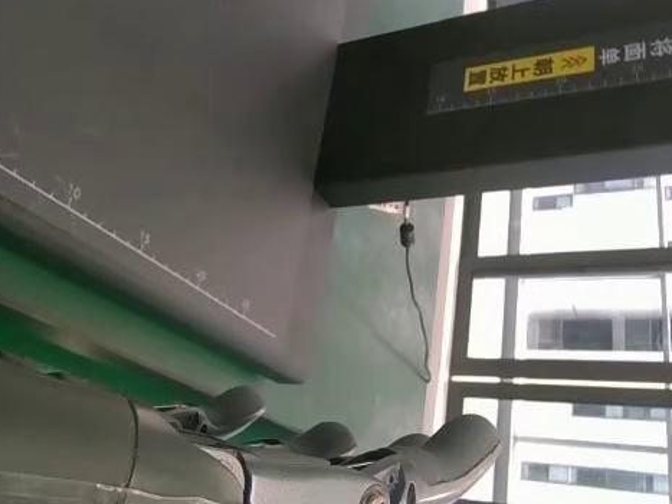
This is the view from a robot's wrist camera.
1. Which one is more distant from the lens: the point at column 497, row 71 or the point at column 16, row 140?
Measured from the camera, the farther of the point at column 497, row 71 and the point at column 16, row 140 is the point at column 497, row 71.
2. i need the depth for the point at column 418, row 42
The camera is separated from the point at column 418, row 42 by 0.487 m.
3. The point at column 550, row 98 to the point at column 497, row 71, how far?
The 3D distance between the point at column 550, row 98 and the point at column 497, row 71 comes to 0.047 m.
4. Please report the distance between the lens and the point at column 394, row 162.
The depth of the point at column 394, row 162 is 0.454 m.
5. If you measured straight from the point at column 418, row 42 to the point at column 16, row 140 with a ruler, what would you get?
The distance separating the point at column 418, row 42 and the point at column 16, row 140 is roughly 0.322 m.
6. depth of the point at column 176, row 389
Looking through the camera, the point at column 176, row 389 is about 0.384 m away.
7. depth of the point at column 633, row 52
The distance between the lens and the point at column 633, row 52 is 0.407 m.
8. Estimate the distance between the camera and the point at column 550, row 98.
From the viewpoint of this photo, the point at column 550, row 98 is 0.421 m away.
